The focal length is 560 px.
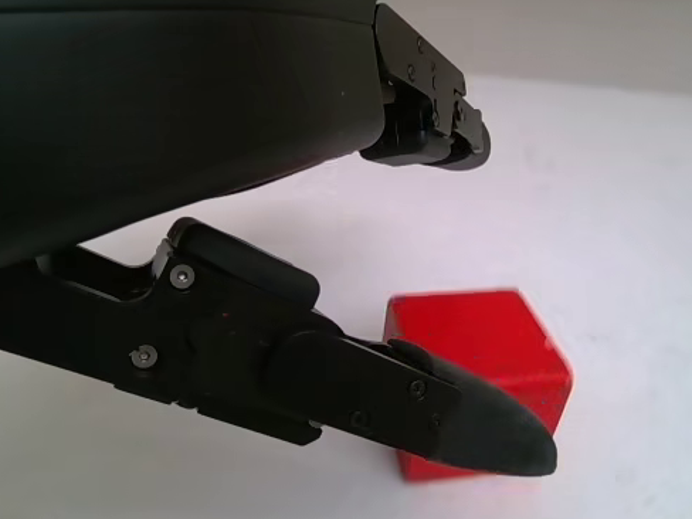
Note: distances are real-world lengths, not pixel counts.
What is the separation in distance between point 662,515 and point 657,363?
2.60 inches

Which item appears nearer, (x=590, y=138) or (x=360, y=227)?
(x=360, y=227)

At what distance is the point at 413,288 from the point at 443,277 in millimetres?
17

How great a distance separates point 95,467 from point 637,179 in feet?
1.04

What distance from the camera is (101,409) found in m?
0.21

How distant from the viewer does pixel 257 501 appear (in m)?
0.19

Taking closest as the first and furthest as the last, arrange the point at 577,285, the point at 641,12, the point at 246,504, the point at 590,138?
the point at 246,504 < the point at 577,285 < the point at 590,138 < the point at 641,12

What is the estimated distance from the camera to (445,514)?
0.608ft

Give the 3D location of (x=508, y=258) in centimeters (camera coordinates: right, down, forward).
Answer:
(8.0, 0.0, 27.6)

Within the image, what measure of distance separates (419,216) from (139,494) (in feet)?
0.62

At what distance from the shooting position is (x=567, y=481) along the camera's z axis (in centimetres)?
19.5

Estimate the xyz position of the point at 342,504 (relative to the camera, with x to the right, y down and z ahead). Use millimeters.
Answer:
(-1, 83, 187)

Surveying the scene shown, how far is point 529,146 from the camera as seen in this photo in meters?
0.36

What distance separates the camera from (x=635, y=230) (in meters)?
0.29

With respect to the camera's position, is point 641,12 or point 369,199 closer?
point 369,199

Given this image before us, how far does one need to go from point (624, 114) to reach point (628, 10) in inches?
5.86

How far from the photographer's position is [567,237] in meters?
0.29

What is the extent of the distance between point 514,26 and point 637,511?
0.42m

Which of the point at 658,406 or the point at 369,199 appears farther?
the point at 369,199

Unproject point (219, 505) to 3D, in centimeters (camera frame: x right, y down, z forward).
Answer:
(-4.3, 8.3, 18.6)

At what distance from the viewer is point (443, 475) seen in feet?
0.63

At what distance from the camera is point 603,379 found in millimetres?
225

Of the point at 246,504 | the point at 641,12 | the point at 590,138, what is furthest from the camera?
the point at 641,12
